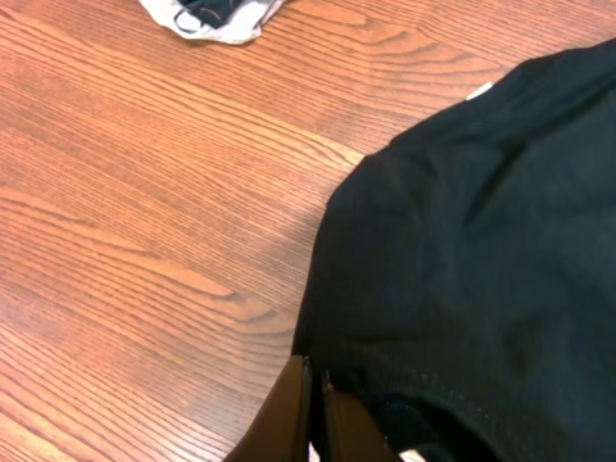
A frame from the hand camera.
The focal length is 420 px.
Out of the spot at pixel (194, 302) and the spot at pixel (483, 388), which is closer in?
The spot at pixel (483, 388)
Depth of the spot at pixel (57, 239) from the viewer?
405 millimeters
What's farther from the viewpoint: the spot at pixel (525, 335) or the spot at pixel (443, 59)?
The spot at pixel (443, 59)
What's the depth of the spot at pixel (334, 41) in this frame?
392 millimeters
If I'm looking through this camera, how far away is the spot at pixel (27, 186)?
414 millimeters
